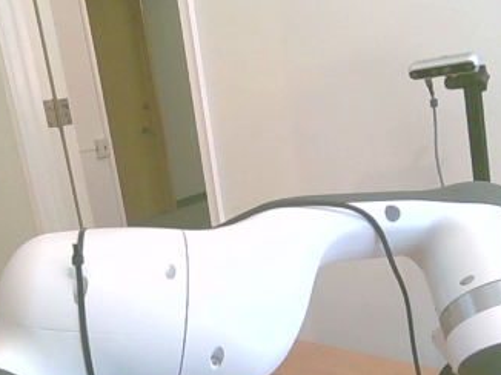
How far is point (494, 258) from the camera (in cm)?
45.7
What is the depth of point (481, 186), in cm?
49.3
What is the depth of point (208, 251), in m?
0.369
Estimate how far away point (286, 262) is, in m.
0.388
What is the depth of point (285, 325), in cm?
37.0
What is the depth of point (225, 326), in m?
0.352
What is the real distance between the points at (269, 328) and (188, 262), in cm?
6.5
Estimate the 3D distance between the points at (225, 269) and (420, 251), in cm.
21.2
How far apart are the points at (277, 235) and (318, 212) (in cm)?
5.3
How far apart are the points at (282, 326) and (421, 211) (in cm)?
17.9
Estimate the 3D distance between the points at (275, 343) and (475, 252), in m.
0.191
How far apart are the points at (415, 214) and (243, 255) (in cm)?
17.2
